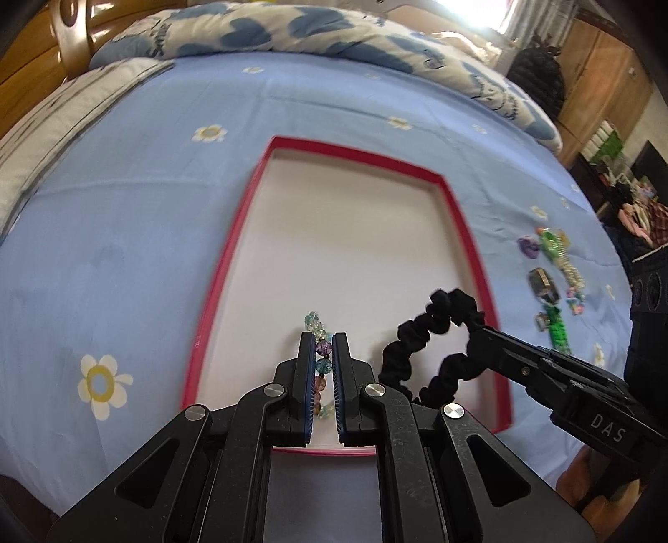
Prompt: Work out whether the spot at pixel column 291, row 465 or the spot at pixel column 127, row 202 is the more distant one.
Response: spot at pixel column 127, row 202

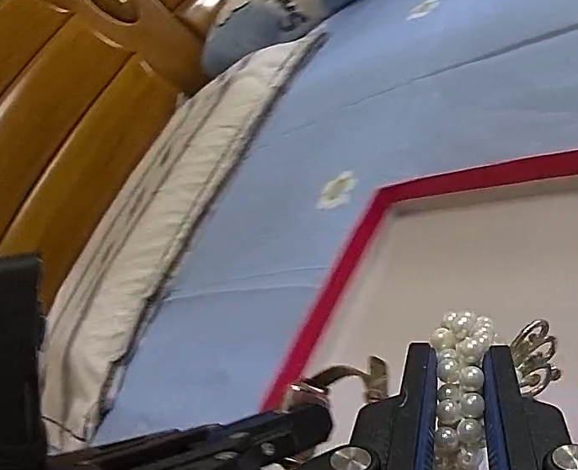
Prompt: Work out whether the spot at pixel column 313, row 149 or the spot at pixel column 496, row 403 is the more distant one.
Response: spot at pixel column 313, row 149

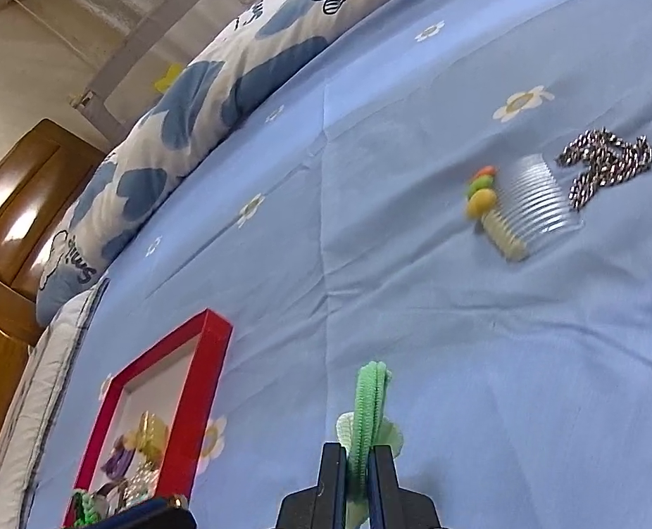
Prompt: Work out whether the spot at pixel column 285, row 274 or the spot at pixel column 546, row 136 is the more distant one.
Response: spot at pixel column 285, row 274

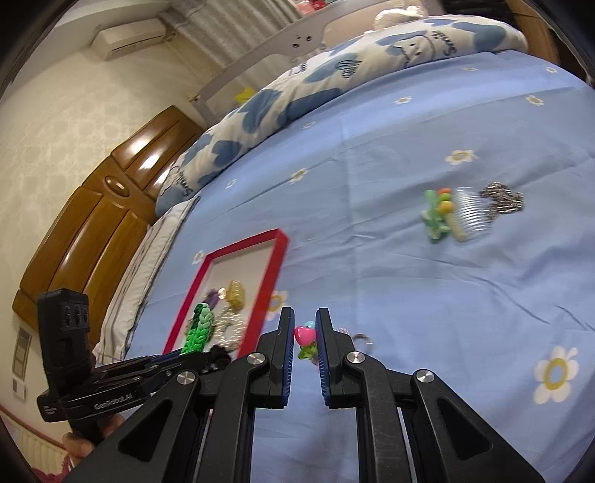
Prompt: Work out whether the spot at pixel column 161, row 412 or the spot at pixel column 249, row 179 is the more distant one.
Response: spot at pixel column 249, row 179

